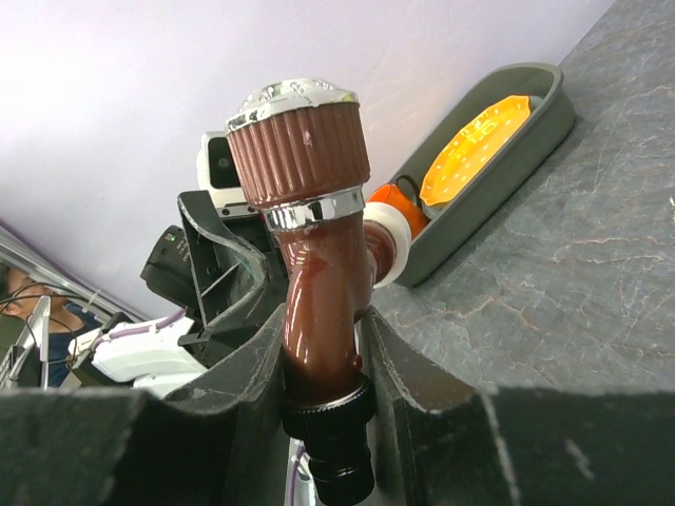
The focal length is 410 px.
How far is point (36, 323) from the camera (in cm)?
67.1
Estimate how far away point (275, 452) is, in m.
0.088
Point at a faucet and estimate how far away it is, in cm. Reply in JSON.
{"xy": [296, 141], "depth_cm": 10.4}
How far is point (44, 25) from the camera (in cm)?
59.8
